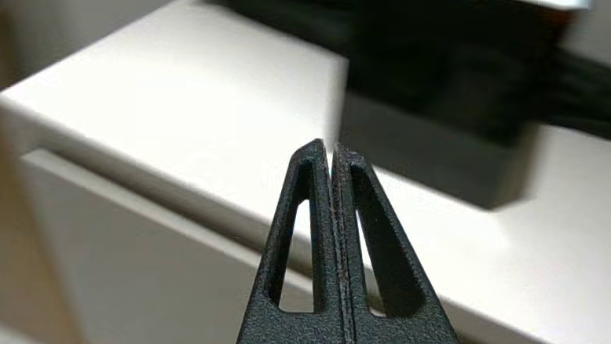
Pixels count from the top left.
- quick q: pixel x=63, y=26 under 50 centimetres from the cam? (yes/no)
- No
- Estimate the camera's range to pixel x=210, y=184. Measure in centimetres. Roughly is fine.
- Approximately 36 centimetres
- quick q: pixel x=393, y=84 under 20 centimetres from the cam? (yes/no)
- No
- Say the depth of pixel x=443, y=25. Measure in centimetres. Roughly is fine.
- Approximately 32 centimetres
